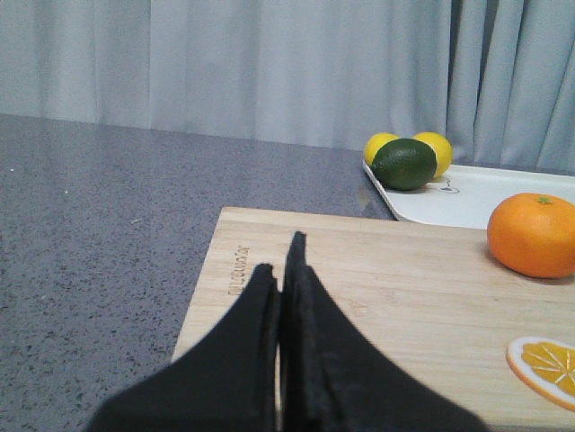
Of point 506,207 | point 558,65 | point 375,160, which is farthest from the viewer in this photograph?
point 558,65

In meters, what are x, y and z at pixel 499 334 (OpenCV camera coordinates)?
(0.128, 0.084, 0.269)

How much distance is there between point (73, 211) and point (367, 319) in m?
0.30

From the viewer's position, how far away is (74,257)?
0.34m

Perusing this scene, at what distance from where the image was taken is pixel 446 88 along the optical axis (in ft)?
2.46

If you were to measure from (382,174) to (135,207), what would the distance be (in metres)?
0.30

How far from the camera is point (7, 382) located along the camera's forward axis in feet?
0.71

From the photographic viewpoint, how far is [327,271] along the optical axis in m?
0.32

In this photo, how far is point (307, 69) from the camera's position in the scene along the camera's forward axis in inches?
29.40

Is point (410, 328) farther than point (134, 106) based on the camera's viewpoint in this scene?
No

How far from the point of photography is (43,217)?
0.40m

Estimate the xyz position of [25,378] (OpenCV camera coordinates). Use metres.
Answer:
(-0.130, 0.090, 0.220)

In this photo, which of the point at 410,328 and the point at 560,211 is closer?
the point at 410,328

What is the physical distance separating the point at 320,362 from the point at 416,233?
35.3 centimetres

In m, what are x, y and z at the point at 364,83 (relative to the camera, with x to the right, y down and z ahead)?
(0.130, -0.193, 0.757)

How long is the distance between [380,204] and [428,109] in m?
0.32

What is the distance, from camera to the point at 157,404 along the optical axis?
0.06 m

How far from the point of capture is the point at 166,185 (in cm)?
51.1

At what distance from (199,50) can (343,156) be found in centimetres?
29.6

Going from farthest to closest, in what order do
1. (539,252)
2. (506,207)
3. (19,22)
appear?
(19,22), (506,207), (539,252)

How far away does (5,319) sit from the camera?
261 mm

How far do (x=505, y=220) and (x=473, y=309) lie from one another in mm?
93

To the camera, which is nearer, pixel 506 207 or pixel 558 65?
pixel 506 207
